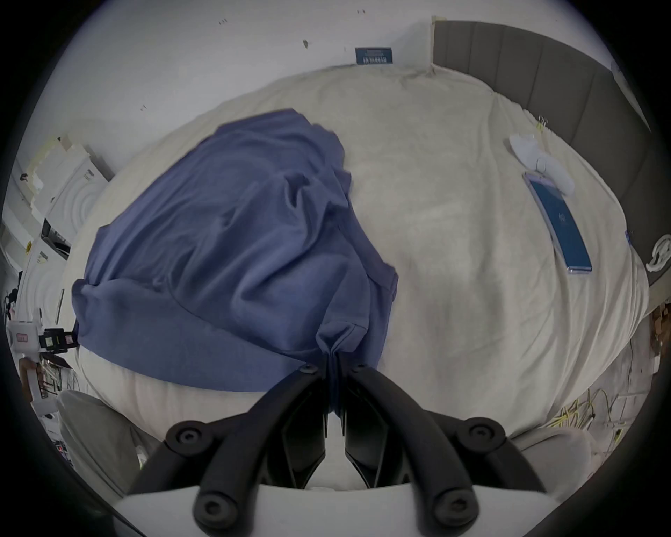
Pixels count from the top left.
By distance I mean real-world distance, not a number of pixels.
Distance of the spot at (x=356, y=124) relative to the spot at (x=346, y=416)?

340 mm.

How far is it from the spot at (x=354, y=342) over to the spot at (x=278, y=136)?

283 mm.

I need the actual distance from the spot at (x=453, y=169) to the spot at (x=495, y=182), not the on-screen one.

57 mm.

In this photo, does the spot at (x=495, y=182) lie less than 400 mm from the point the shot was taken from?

Yes.

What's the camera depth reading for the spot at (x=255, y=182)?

206 mm.

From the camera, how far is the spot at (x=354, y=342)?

120 mm.

